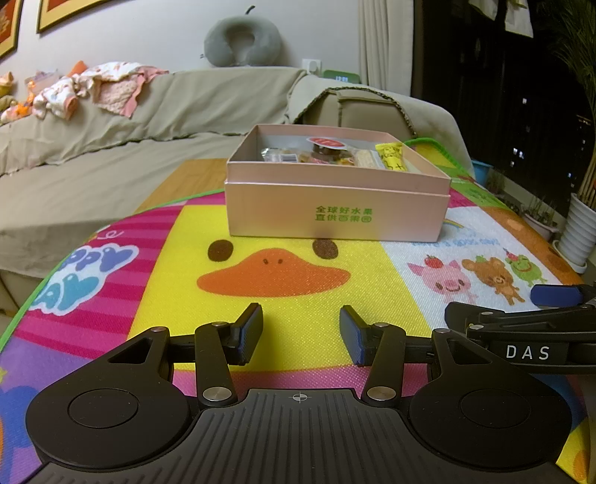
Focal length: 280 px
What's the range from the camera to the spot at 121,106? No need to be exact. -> approx. 83 cm
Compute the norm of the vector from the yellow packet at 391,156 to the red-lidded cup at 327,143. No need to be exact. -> approx. 9 cm
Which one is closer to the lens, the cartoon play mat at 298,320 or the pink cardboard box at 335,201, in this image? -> the cartoon play mat
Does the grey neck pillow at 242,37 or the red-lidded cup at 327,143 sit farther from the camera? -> the grey neck pillow
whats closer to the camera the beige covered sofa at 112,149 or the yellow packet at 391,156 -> the yellow packet
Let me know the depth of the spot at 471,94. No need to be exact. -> approx. 230 cm
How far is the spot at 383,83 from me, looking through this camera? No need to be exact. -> approx. 79 cm
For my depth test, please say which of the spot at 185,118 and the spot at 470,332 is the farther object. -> the spot at 185,118
